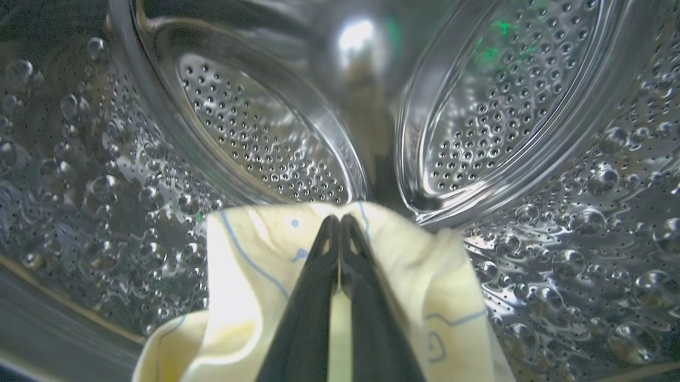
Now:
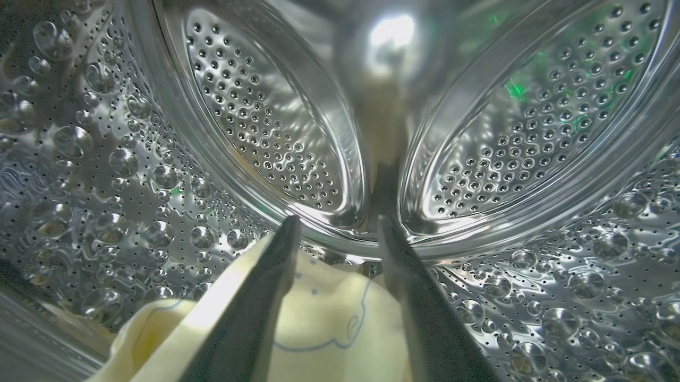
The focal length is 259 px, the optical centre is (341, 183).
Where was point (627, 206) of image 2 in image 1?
[612, 142]
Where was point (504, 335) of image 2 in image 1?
[520, 286]
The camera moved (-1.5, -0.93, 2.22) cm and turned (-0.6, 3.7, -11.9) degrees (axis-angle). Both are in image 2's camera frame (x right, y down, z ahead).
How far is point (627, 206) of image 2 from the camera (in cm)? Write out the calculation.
Match in image 1: (612, 142)
Lens distortion: too large to triangulate
Depth ≈ 20.3 cm
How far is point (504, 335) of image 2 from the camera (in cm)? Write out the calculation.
Match in image 1: (520, 286)
Lens distortion: small
Without the rotation = (520, 286) rotated by (0.6, -3.7, 11.9) degrees = (472, 311)
Disparity in x = 472 − 504 = -32 px
Pixels from centre = 472 − 341 = 131 px
Depth = (focal length × move right − pixels from centre × move ahead) / disparity = (259 × (-1.5) − 131 × 2.22) / (-32) = (-388.5 − 290.82) / (-32) = -679.32 / (-32) = 21.2 cm
